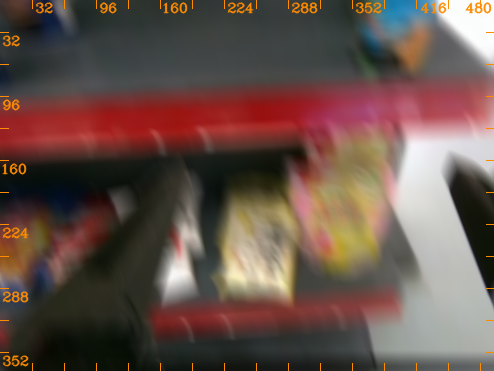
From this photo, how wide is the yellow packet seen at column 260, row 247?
About 0.117 m.

